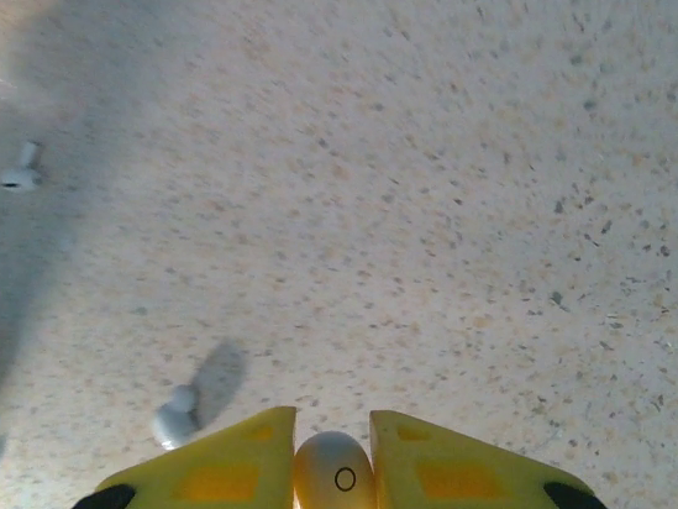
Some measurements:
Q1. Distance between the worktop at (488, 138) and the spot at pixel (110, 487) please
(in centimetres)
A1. 16

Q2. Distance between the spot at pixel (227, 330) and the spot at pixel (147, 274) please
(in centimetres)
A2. 6

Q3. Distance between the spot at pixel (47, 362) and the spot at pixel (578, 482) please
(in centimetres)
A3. 28

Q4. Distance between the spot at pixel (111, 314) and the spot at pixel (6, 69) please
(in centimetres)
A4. 20

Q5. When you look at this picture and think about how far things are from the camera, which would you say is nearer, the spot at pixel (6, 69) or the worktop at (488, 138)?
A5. worktop at (488, 138)

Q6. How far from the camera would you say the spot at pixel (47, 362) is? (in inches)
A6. 10

